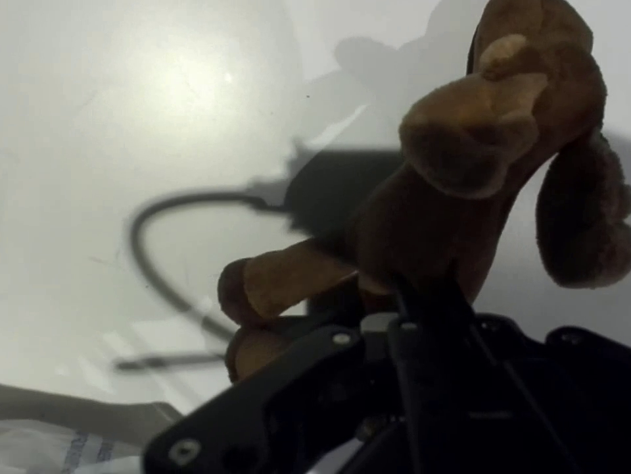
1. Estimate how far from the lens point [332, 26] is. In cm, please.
About 22.0 centimeters.
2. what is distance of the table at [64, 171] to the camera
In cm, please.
About 22.7 centimeters.
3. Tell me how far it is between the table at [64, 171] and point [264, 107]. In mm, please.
About 96 millimeters.
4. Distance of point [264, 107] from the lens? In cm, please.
About 22.6 centimeters.
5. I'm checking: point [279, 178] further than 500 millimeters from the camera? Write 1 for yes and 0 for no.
0
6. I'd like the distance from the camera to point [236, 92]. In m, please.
About 0.224 meters.
